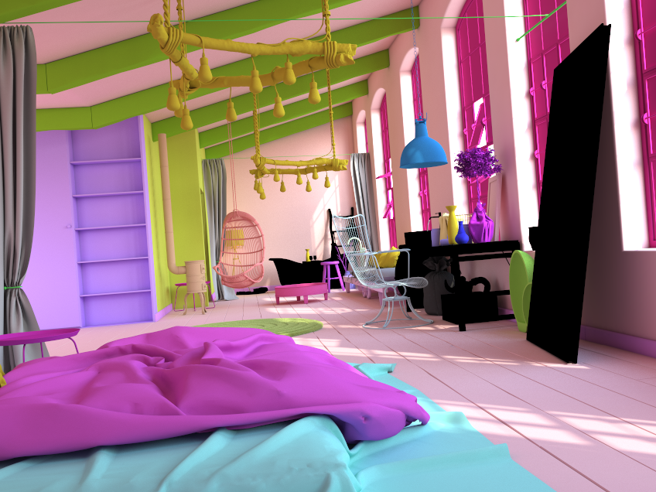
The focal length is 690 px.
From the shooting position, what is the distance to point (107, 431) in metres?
2.35

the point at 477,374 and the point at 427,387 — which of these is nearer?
the point at 427,387

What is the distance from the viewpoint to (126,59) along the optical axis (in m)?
7.03

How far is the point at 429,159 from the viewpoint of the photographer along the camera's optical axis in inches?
284

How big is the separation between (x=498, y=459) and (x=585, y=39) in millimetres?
3305

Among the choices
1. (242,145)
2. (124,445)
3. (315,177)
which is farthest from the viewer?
(242,145)

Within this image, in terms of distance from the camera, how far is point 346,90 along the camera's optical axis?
13449 mm

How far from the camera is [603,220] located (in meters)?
5.01

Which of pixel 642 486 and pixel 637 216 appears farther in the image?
pixel 637 216

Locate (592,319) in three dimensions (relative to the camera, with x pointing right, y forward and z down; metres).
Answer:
(2.05, 5.27, 0.57)

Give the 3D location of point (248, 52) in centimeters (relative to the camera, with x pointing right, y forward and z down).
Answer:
(-60, 517, -146)

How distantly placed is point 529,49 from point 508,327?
2655 millimetres

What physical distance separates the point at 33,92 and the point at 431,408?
152 inches

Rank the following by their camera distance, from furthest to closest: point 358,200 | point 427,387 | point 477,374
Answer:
1. point 358,200
2. point 477,374
3. point 427,387

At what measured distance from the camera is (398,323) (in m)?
7.39

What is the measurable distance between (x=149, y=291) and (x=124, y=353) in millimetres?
6757

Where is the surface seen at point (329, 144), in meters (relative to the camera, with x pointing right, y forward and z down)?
(0.03, 15.62, -2.32)

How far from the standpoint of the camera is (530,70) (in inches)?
257

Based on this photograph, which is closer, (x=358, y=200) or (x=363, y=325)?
(x=363, y=325)

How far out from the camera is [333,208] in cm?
1562

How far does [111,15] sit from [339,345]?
3660 mm

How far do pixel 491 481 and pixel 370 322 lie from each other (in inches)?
203

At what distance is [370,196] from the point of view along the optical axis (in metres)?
13.8
